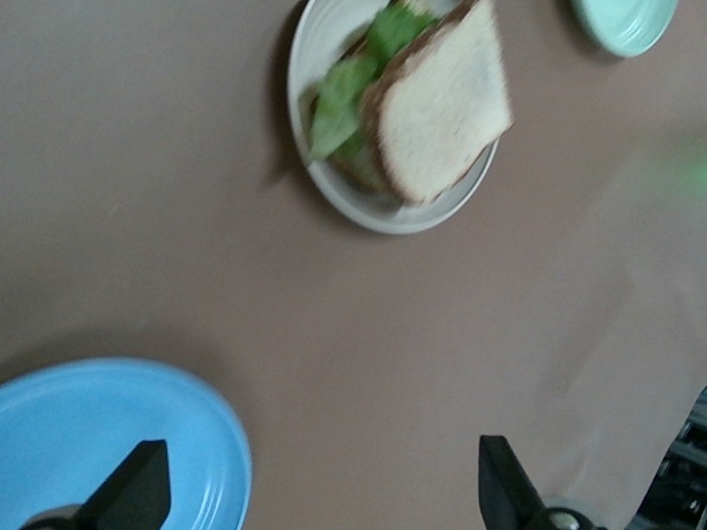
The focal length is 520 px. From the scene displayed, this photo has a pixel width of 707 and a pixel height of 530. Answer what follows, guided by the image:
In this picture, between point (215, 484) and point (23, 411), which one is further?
point (215, 484)

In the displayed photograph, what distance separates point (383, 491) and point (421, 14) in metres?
0.40

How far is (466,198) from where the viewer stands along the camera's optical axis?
16.98 inches

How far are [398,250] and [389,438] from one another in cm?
16.8

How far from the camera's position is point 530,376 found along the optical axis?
567 millimetres

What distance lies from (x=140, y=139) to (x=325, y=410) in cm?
24.2

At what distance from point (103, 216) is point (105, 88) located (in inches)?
2.83

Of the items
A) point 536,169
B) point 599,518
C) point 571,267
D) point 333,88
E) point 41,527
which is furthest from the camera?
point 599,518

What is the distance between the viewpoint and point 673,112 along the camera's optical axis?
0.65m

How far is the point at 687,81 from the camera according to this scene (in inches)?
26.04

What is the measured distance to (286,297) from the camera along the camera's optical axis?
37.9 centimetres

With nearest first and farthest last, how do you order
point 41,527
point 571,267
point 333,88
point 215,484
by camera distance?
point 41,527
point 333,88
point 215,484
point 571,267

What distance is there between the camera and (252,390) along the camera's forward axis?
376mm

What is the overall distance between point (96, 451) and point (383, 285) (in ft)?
0.76

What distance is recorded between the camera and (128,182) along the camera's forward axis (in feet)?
1.00

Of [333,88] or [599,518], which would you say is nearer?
[333,88]

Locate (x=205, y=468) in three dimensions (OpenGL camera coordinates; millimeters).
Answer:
(-98, -136, -352)

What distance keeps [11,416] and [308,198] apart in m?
0.22

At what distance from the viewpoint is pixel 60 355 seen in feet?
0.98

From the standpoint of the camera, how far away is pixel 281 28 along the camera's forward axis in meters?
0.34

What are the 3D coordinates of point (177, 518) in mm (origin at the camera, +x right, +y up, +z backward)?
(-116, -167, -350)

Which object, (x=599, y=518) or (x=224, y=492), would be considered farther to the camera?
(x=599, y=518)

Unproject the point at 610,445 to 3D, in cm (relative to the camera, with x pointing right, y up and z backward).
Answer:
(34.6, -24.3, -70.1)
